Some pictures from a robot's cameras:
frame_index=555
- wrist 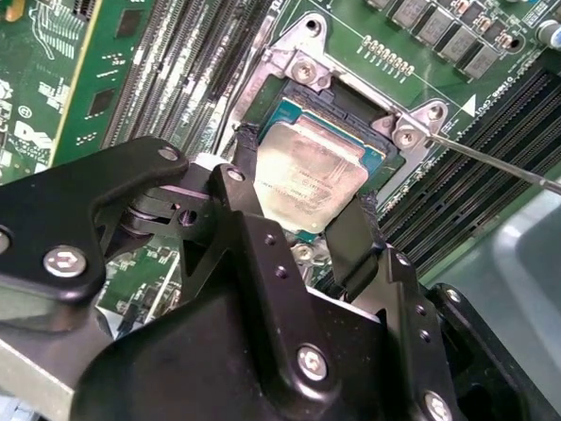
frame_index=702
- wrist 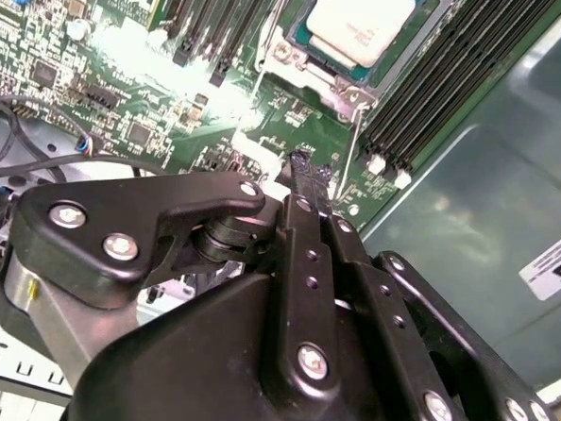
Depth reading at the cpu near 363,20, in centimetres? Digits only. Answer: 18.5
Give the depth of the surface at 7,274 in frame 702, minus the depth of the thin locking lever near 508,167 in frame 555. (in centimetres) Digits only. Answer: -3.4
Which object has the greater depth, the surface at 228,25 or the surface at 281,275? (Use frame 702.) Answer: surface at 228,25
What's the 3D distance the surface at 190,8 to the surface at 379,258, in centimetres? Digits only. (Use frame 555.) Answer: 10.4
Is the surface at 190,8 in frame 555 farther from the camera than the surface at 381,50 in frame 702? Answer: No.
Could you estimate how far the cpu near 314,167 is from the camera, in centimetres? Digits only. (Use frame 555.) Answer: 14.1
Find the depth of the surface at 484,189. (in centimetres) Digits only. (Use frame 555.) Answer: 15.9
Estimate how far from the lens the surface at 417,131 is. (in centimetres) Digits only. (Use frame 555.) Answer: 14.1
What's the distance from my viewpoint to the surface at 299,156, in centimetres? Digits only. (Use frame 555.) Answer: 13.9
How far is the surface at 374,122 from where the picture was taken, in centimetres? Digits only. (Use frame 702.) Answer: 22.2
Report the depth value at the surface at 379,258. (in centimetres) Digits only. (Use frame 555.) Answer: 12.4
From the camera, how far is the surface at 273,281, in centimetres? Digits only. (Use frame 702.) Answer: 8.8
